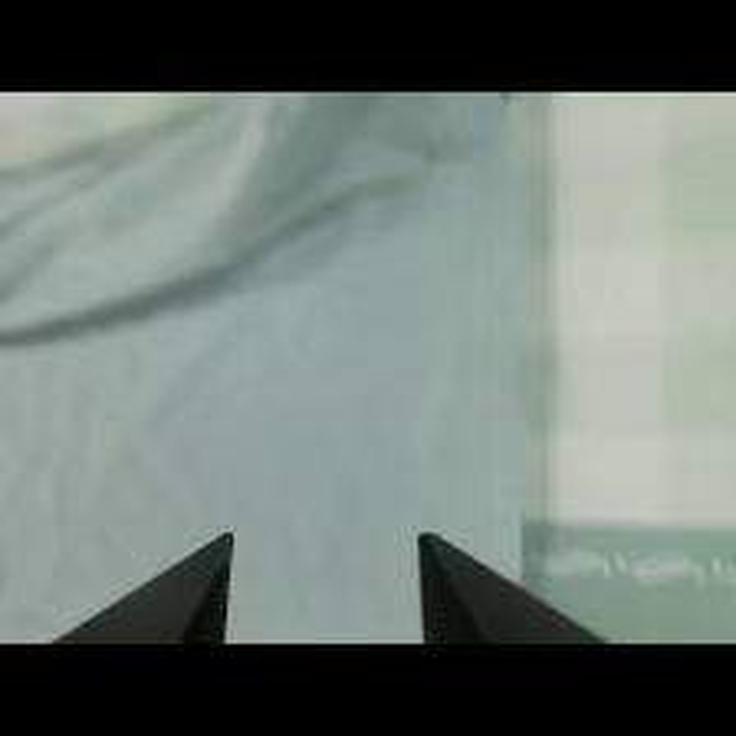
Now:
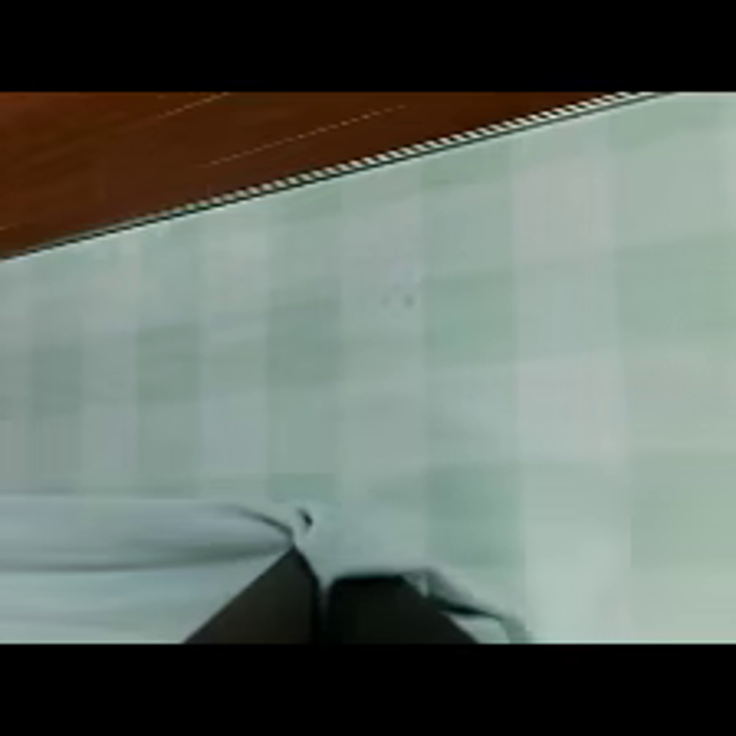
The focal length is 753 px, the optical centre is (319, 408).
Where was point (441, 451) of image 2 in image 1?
out of view
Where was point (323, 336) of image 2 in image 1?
out of view
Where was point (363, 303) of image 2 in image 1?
out of view
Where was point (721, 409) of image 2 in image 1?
out of view
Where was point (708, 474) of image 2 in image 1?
out of view
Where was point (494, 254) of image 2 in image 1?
out of view
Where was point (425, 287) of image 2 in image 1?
out of view
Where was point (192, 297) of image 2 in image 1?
out of view
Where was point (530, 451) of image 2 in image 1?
out of view
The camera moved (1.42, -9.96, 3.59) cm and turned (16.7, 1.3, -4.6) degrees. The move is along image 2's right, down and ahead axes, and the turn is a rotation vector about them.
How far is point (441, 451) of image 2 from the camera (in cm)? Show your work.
Match in image 1: out of view, so can't triangulate
Depth by eye ≈ 31.8 cm
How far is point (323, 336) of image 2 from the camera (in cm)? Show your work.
Match in image 1: out of view, so can't triangulate
Depth by eye ≈ 35.5 cm
